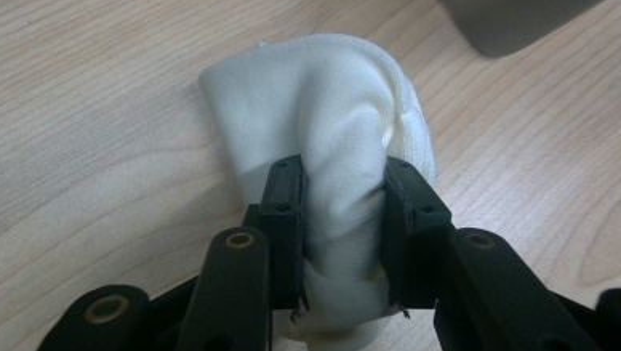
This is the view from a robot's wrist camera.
Find the distance between the bunched white cloth at column 328, row 143 and the camera.
1) 5.7 in
2) 3.7 in
2
Could you estimate how far the spot at pixel column 176, row 229 is from the camera?
1) 4.5 in
2) 3.0 in
1
What's the 3D distance the spot at pixel column 397, row 334 to the bunched white cloth at column 328, row 143?
1) 5.6 in
2) 2.9 in
3) 0.8 in
4) 1.5 in
2
